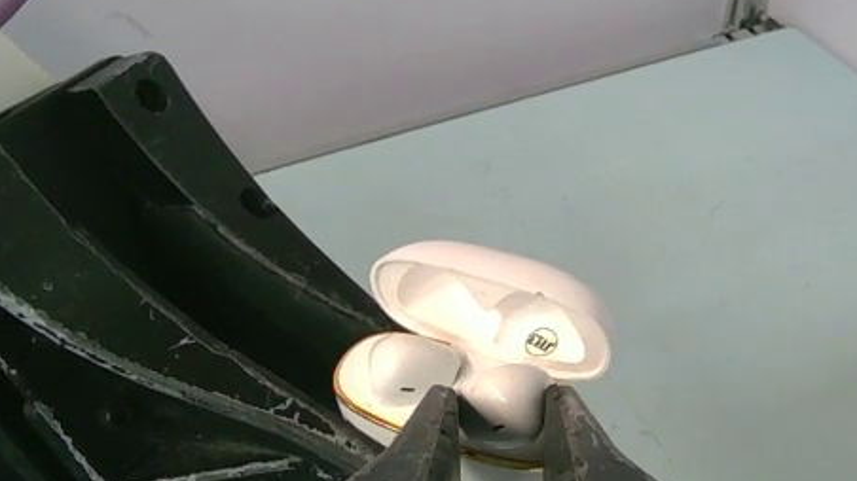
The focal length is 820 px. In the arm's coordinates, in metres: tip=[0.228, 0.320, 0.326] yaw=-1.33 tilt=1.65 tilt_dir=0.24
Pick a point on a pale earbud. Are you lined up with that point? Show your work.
Pale earbud: at (501, 392)
Going straight down, the gripper lands at: (501, 405)
Error right in the picture ≈ 0.000 m
Error up in the picture ≈ -0.001 m
Picture right, in the arm's axes = (cos(yaw), sin(yaw)) = (cos(-1.33), sin(-1.33)) = (0.238, -0.971)
Picture up, in the arm's axes = (-sin(yaw), cos(yaw)) = (0.971, 0.238)
Move = error right · picture right + error up · picture up = 0.000 · (0.238, -0.971) + (-0.001) · (0.971, 0.238) = (-0.001, 0.000) m
Target = tip + move = (0.228, 0.320) + (-0.001, 0.000) = (0.227, 0.320) m
Distance to move = √((-0.001)² + 0.000²) = 0.001 m
Lined up (within 0.02 m)? 0.001 < 0.02, so yes
